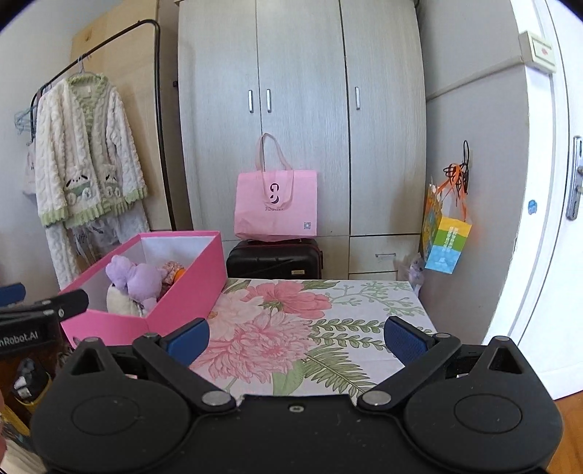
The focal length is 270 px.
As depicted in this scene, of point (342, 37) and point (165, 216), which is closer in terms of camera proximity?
point (342, 37)

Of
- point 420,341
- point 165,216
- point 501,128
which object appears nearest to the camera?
point 420,341

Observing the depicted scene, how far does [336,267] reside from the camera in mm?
1253

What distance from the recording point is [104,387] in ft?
0.16

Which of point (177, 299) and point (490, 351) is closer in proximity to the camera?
point (490, 351)

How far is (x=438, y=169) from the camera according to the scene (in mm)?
967

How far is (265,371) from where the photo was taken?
0.33 meters

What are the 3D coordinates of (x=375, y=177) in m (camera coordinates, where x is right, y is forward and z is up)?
(0.336, 1.075, 0.340)

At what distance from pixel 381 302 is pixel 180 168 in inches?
46.95

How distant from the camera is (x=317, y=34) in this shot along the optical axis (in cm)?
81.8

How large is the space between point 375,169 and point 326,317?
830mm

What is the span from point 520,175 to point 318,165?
771 mm

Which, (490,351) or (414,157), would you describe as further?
(414,157)

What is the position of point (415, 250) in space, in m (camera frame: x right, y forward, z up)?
(0.575, 1.216, 0.038)

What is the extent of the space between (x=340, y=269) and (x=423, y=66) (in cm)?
105.7

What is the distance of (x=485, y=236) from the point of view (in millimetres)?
637

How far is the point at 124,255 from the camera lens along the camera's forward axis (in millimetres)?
474

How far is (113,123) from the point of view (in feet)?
2.94

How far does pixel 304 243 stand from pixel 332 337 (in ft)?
2.23

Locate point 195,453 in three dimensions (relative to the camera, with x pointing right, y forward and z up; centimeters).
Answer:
(-1.9, 3.8, -3.6)

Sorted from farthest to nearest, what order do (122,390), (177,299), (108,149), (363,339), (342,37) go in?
1. (108,149)
2. (342,37)
3. (363,339)
4. (177,299)
5. (122,390)

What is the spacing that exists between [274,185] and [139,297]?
740 mm

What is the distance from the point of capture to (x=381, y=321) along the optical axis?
424 mm
